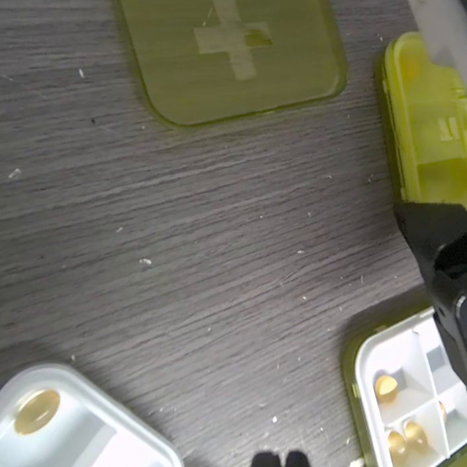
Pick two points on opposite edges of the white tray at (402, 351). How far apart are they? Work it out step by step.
Real span ≈ 6.9 cm
Edges: (377, 333), (437, 465)
Span in the image = √((437 − 377)² + (465 − 333)²) = 145 px
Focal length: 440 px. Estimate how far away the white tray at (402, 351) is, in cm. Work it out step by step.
Distance = focal length × real span ÷ span in the image = 440 × 6.9 ÷ 145 = 20.9 cm
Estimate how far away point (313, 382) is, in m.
0.20
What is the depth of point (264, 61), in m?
0.20
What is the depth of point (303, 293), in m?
0.20
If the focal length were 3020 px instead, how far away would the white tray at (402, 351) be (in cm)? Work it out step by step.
Distance = focal length × real span ÷ span in the image = 3020 × 6.9 ÷ 145 = 143.7 cm
